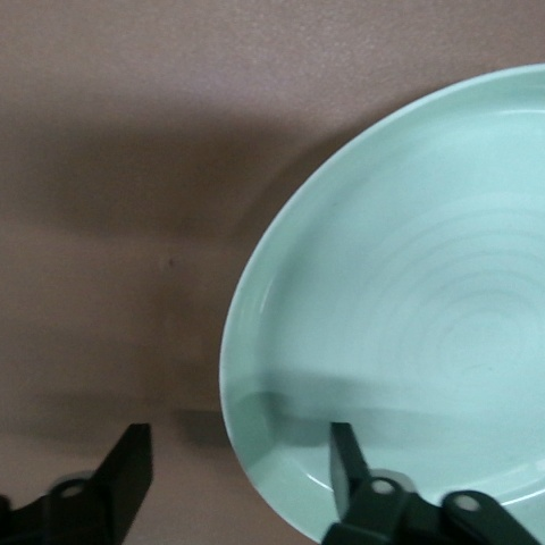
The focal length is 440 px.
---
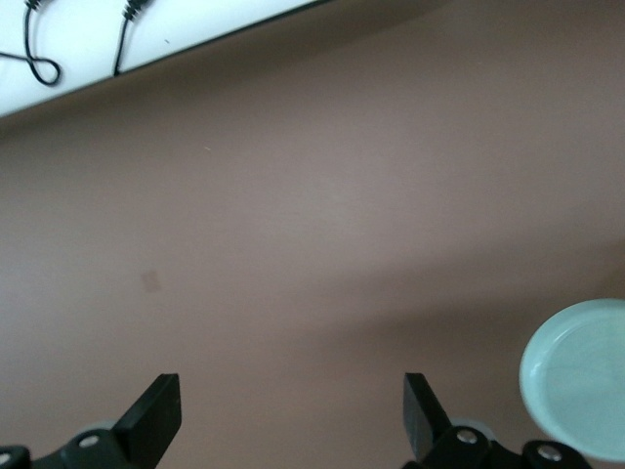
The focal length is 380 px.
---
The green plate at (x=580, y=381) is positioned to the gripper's right.
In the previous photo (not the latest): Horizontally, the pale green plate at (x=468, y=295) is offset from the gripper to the right.
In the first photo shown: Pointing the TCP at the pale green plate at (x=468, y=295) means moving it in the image up.
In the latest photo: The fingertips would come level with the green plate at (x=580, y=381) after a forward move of 9.4 in.
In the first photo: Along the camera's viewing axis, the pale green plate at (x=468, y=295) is 5.9 in out.
